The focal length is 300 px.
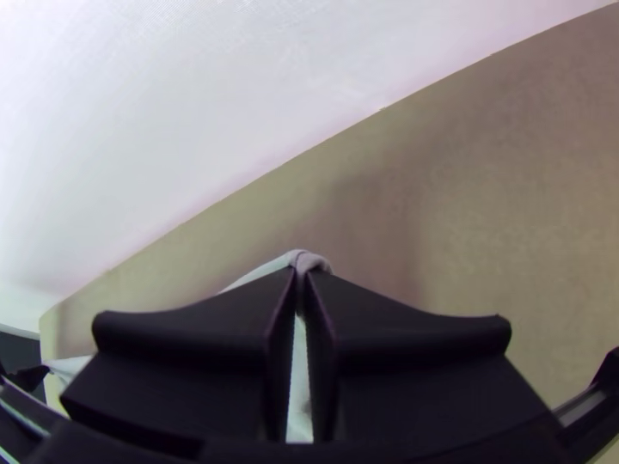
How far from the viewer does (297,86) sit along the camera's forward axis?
177mm

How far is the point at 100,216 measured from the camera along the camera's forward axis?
24.1 centimetres

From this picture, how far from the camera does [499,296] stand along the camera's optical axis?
0.119 meters

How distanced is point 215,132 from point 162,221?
4.65 inches

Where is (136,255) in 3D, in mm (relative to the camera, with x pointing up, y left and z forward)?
(-30, 183, 275)

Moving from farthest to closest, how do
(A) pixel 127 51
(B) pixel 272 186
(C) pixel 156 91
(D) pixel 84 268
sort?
1. (D) pixel 84 268
2. (B) pixel 272 186
3. (C) pixel 156 91
4. (A) pixel 127 51

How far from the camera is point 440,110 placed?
0.505 feet

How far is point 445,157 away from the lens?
0.147 m

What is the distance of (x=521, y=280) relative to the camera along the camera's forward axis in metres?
0.115

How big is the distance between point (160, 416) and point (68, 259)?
398 mm

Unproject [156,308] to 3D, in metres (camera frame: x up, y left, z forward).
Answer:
(-0.073, 0.136, 0.237)

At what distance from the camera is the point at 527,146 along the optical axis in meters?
0.123

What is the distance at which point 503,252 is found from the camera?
4.82 inches

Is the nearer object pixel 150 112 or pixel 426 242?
pixel 426 242

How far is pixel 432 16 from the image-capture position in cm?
14.2

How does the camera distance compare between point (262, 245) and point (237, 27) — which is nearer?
point (237, 27)

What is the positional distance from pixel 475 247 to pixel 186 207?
0.229m

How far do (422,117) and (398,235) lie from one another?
0.074 m

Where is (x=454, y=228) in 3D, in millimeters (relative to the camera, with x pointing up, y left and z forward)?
(0, -74, 138)

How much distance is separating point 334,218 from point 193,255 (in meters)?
0.124

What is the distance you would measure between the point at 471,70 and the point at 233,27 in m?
0.149

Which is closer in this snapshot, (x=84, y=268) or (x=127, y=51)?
(x=127, y=51)

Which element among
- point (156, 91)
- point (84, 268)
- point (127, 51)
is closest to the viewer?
point (127, 51)
